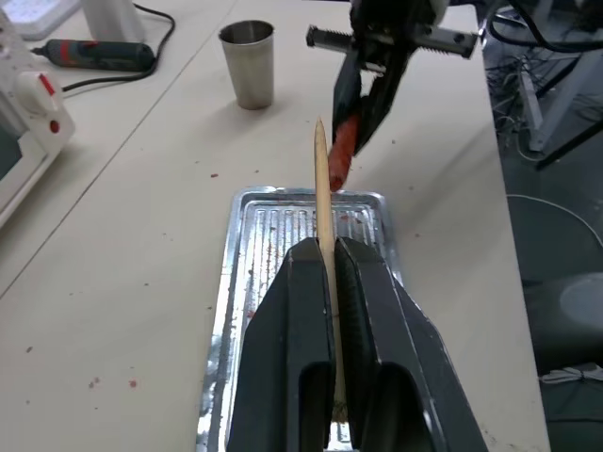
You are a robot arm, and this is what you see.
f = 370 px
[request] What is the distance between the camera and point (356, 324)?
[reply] 66 mm
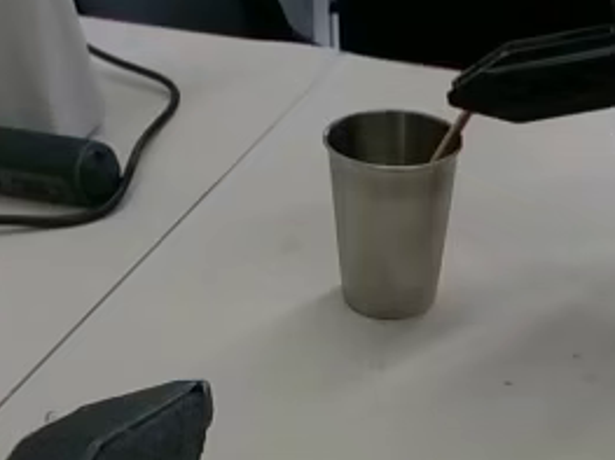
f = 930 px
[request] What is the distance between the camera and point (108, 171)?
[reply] 541 mm
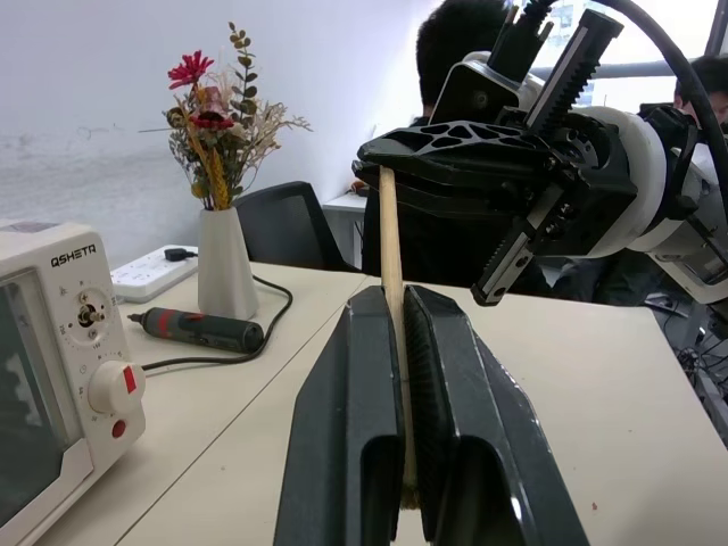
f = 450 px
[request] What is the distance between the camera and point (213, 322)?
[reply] 530 mm
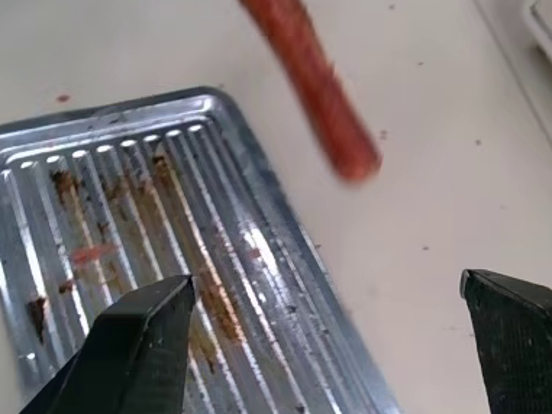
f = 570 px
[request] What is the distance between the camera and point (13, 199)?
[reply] 263 mm
